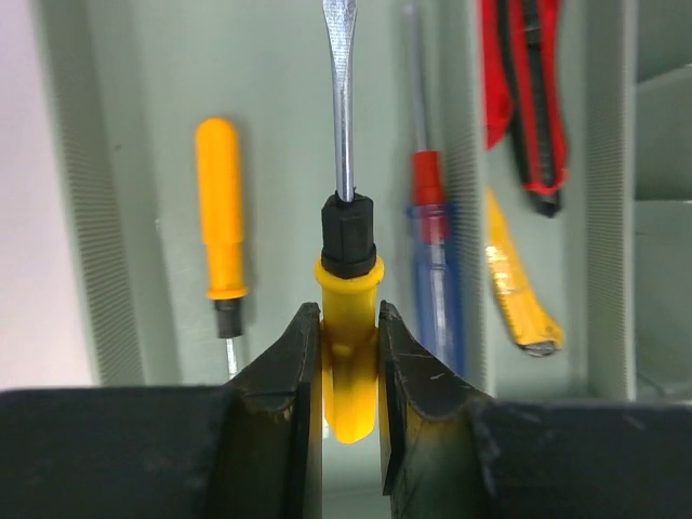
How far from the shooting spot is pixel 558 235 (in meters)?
0.286

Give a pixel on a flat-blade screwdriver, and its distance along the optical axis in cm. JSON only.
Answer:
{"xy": [346, 254], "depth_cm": 10.5}

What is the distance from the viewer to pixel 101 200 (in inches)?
7.08

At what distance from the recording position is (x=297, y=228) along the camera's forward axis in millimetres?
202

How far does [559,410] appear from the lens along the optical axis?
0.033 meters

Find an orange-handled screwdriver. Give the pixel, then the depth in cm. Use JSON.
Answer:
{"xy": [216, 205], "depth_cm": 18.6}

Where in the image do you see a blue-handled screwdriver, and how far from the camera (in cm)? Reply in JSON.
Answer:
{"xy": [435, 281], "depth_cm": 19.7}

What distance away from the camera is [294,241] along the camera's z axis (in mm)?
203

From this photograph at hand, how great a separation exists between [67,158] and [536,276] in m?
0.273

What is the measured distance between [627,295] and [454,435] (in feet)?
0.879

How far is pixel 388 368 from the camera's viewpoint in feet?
0.302

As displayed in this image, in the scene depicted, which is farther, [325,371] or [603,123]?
[603,123]

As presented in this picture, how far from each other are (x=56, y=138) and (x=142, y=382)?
0.111 meters

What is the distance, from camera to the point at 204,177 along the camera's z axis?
7.29 inches

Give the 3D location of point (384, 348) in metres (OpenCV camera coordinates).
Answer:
(0.008, 0.022, 0.105)

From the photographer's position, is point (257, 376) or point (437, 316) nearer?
point (257, 376)

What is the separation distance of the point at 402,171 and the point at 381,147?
0.60 inches

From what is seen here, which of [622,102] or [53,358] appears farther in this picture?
[622,102]

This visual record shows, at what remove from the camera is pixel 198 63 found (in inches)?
7.41

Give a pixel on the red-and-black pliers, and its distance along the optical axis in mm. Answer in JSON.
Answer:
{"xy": [527, 97], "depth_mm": 257}

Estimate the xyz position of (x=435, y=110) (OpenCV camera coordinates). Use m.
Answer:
(0.039, -0.070, 0.198)
